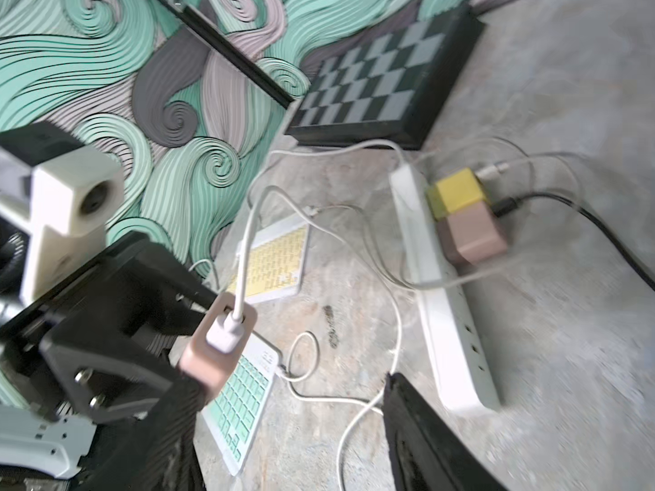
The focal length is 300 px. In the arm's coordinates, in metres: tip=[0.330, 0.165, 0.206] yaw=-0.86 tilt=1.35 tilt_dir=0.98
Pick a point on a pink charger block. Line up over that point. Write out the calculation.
Pink charger block: at (472, 239)
Going straight down, the gripper lands at: (537, 462)
Gap right in the picture ≈ 0.030 m (measured in the arm's xy plane; from this camera angle, the point appears left of the landing spot)
Gap up in the picture ≈ 0.136 m
Picture right, in the arm's axes = (cos(yaw), sin(yaw)) = (cos(-0.86), sin(-0.86)) = (0.652, -0.758)
Picture up, in the arm's axes = (-sin(yaw), cos(yaw)) = (0.758, 0.652)
Move = gap right × picture right + gap up × picture up = 0.030 × (0.652, -0.758) + 0.136 × (0.758, 0.652) = (0.123, 0.066) m
New position = tip + move = (0.330, 0.165) + (0.123, 0.066) = (0.453, 0.231) m
Length of the move = √(0.123² + 0.066²) = 0.140 m
Lined up before moving (within 0.02 m)? 0.140 ≥ 0.02, so no
